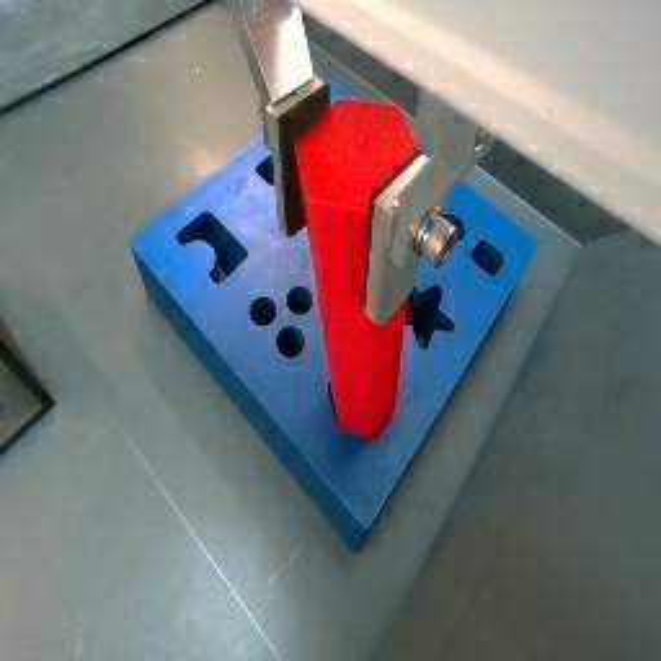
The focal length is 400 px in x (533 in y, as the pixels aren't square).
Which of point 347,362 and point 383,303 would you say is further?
point 347,362

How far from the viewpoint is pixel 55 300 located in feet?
1.09

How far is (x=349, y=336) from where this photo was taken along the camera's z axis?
0.16 m

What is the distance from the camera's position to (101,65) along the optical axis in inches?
18.31

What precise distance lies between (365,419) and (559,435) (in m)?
0.14

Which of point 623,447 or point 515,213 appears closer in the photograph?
point 623,447

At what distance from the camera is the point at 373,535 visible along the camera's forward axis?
27.1cm

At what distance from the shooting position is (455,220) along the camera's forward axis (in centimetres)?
33.4

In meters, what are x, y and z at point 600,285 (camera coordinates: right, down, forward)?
(0.231, -0.028, 0.333)

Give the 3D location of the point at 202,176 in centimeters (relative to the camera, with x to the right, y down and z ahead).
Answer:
(-12.0, -11.5, 40.1)

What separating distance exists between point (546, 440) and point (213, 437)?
0.23m

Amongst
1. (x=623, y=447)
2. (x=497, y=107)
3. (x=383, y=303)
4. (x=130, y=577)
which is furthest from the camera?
(x=130, y=577)

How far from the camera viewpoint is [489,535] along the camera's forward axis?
24.7 centimetres

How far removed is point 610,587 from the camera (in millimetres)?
189

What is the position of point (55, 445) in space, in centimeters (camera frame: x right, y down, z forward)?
(-18.9, 6.1, 28.2)

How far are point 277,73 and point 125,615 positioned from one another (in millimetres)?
247

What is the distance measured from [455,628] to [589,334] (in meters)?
0.20

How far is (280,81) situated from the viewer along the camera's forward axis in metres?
0.13

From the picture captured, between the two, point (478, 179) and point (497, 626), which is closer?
point (497, 626)

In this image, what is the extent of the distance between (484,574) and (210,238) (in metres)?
0.27

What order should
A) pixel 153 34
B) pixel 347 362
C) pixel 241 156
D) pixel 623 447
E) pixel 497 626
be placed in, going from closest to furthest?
1. pixel 347 362
2. pixel 497 626
3. pixel 623 447
4. pixel 241 156
5. pixel 153 34

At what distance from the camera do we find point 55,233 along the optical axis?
36.0 cm

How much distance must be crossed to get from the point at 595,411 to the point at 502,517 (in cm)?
8.0
